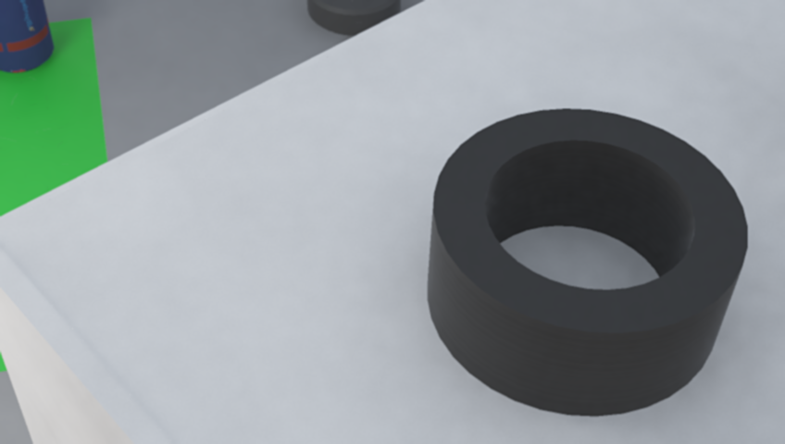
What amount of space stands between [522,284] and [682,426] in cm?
8.1

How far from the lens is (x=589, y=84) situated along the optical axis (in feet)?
1.796

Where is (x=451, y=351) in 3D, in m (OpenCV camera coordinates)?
(0.022, 0.048, 0.433)

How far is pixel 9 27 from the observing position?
3.897 ft

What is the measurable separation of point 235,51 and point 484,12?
0.726m

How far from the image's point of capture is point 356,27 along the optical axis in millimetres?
1285

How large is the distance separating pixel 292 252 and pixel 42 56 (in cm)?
85.6

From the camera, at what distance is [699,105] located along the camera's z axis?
0.539 metres

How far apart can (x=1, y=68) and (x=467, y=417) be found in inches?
37.51

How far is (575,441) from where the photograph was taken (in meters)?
0.409

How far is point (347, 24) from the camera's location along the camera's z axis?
50.49 inches

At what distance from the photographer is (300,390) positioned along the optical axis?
421 mm

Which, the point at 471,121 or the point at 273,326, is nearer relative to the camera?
the point at 273,326

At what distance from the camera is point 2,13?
1175 millimetres

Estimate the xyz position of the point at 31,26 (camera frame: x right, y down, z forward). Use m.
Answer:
(-0.375, -0.203, 1.201)

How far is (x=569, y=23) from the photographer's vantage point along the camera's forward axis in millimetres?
581

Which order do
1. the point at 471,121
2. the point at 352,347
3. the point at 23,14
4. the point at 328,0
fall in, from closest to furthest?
the point at 352,347
the point at 471,121
the point at 23,14
the point at 328,0

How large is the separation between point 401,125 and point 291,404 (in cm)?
15.8

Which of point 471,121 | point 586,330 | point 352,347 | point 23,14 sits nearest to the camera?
point 586,330

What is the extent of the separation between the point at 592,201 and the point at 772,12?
0.634 ft

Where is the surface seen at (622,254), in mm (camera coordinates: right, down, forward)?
(94, 13, 472)

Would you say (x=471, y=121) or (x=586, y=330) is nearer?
(x=586, y=330)
